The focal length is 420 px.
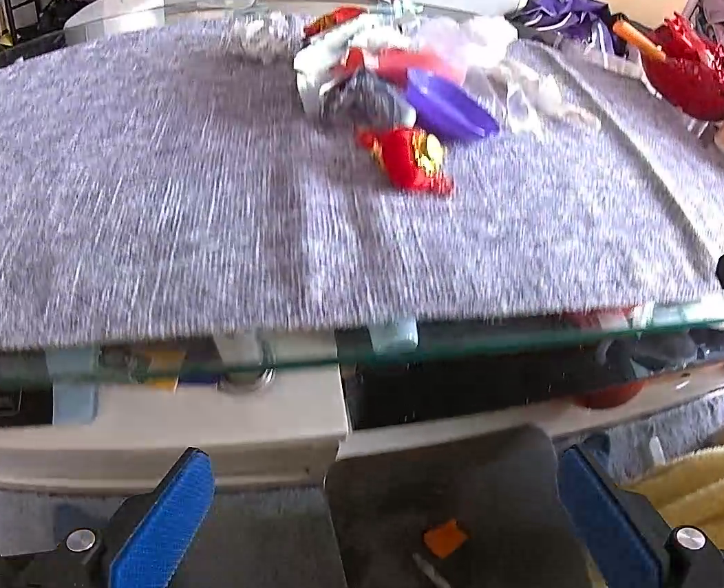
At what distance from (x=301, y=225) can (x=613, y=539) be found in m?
0.182

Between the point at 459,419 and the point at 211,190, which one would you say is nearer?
the point at 211,190

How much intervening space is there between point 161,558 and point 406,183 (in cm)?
20.2

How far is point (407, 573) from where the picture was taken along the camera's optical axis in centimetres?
24.8

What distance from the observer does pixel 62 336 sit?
15.5cm

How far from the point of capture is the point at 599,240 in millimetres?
236

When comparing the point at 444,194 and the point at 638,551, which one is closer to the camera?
the point at 638,551

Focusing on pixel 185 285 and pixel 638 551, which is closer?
pixel 638 551

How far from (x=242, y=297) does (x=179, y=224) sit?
0.194 ft

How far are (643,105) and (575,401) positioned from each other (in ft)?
1.343

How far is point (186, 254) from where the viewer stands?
7.41 inches

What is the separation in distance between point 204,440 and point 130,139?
222 millimetres

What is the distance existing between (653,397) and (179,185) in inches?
27.65

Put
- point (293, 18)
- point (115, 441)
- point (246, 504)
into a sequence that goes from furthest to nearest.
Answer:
point (246, 504)
point (293, 18)
point (115, 441)

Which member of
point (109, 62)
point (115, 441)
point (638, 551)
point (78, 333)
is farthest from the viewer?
point (109, 62)

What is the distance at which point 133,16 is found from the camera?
0.415 metres

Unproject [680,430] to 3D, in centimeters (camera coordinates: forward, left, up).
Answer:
(58.1, -57.7, -23.7)

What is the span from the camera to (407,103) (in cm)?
24.5

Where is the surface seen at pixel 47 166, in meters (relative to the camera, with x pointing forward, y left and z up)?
(0.220, 0.213, 0.091)

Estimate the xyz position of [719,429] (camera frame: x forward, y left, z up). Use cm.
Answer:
(58.1, -70.1, -25.1)

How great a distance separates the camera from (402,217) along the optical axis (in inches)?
8.57

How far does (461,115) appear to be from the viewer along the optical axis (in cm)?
25.8

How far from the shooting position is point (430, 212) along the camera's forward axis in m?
0.224
